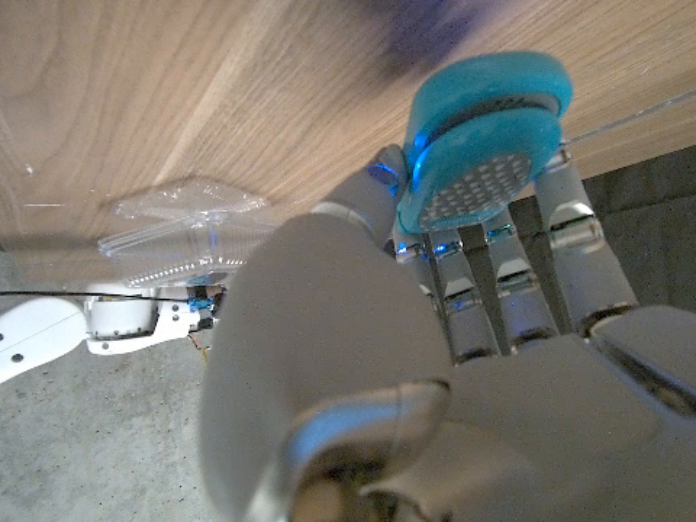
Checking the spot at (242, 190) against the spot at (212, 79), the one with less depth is the spot at (212, 79).
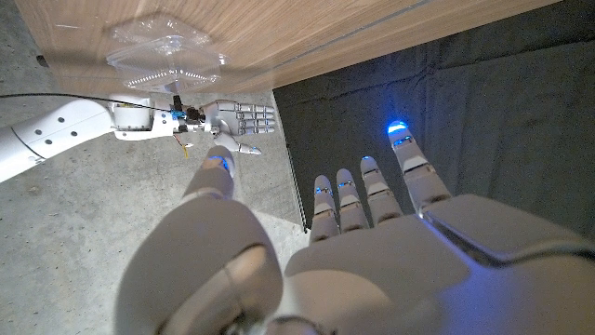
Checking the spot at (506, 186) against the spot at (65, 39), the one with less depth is the spot at (65, 39).
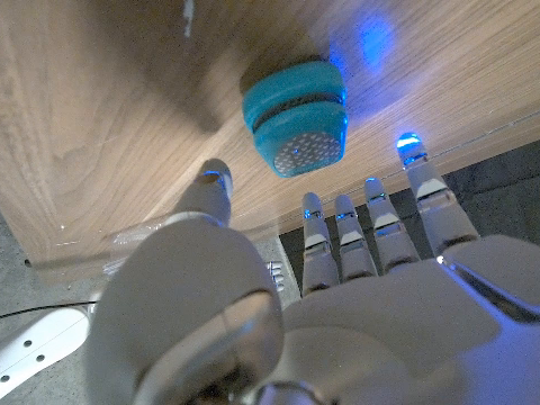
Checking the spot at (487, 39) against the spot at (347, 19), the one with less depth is the spot at (347, 19).
